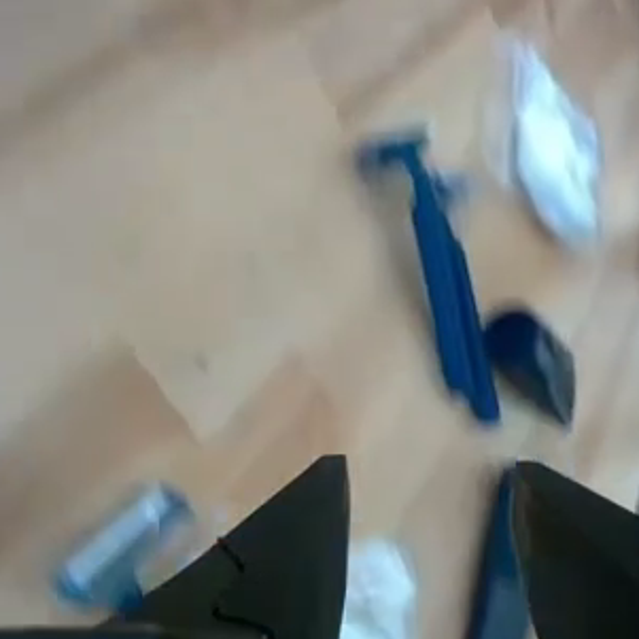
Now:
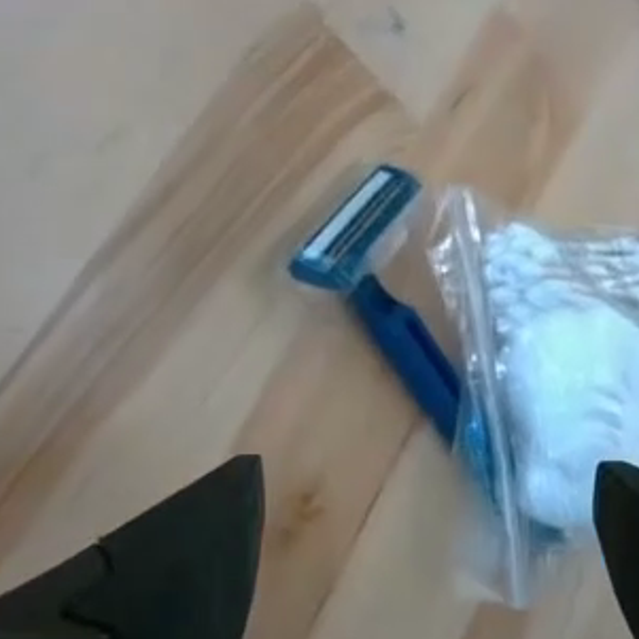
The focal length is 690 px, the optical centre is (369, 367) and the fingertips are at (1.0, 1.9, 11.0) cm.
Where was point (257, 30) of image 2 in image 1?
[75, 366]
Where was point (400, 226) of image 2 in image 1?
[168, 542]
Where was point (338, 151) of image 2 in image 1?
[126, 469]
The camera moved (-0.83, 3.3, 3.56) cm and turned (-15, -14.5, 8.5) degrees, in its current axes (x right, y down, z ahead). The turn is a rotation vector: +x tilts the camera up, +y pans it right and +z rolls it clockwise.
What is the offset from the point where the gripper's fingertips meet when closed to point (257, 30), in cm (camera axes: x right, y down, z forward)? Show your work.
Match in image 1: (75, 366)
Lens distortion: small
With the camera's turn undone = (75, 366) rotated by (15, 14.5, -8.5) degrees = (250, 217)
Disparity in y = 217 − 30 = 187 px
Pixels from centre = 217 − 367 = -150 px
Depth = (focal length × move down − pixels from centre × move ahead) ÷ disparity = (690 × 3.3 − (-150) × 3.56) ÷ 187 = (2277 − (-534)) ÷ 187 = 2811 ÷ 187 = 15.0 cm
Right of the camera = (x − centre x) × depth ÷ focal length = (257 − 369) × 15.0 ÷ 690 = -2.4 cm
Down from the camera = (y − centre y) × depth ÷ focal length = (30 − 367) × 15.0 ÷ 690 = -7.3 cm
Offset = (right, down, depth) − fingertips = (-2.4, -7.3, 15.0) − (1.0, 1.9, 11.0) = (-3.4, -9.2, 4.0) cm
Between the fingers? no
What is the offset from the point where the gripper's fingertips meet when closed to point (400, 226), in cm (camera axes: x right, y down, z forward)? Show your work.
Match in image 1: (168, 542)
Lens distortion: small
With the camera's turn undone = (168, 542) rotated by (15, 14.5, -8.5) degrees = (365, 368)
Disparity in y = 368 − 226 = 142 px
Pixels from centre = 368 − 367 = 1 px
Depth = (focal length × move down − pixels from centre × move ahead) ÷ disparity = (690 × 3.3 − 1 × 3.56) ÷ 142 = (2277 − 3.56) ÷ 142 = 2273.44 ÷ 142 = 16.0 cm
Right of the camera = (x − centre x) × depth ÷ focal length = (400 − 369) × 16.0 ÷ 690 = 0.7 cm
Down from the camera = (y − centre y) × depth ÷ focal length = (226 − 367) × 16.0 ÷ 690 = -3.3 cm
Offset = (right, down, depth) − fingertips = (0.7, -3.3, 16.0) − (1.0, 1.9, 11.0) = (-0.3, -5.2, 5.0) cm
Between the fingers? no
